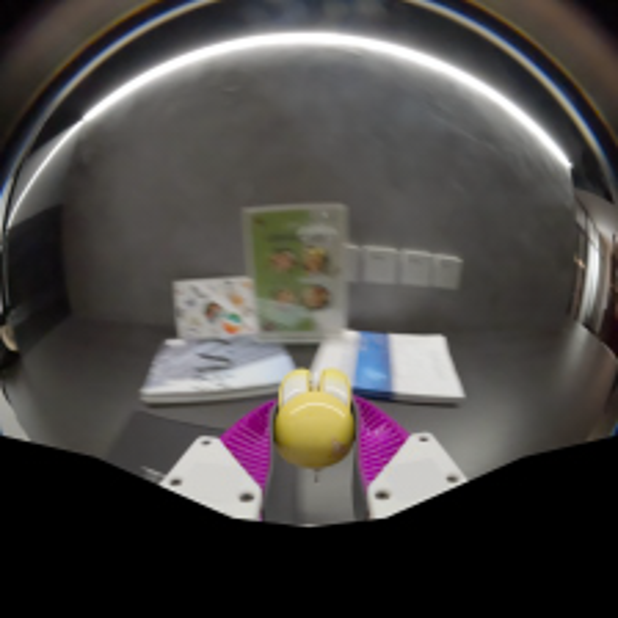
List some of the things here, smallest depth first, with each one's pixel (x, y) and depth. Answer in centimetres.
white blue book: [417, 368]; 45.5 cm
white blue book: [227, 368]; 45.8 cm
white wall socket: [351, 255]; 57.9 cm
white patterned card: [213, 307]; 58.2 cm
white wall socket: [379, 263]; 58.5 cm
white wall socket: [445, 268]; 58.7 cm
white wall socket: [415, 268]; 58.9 cm

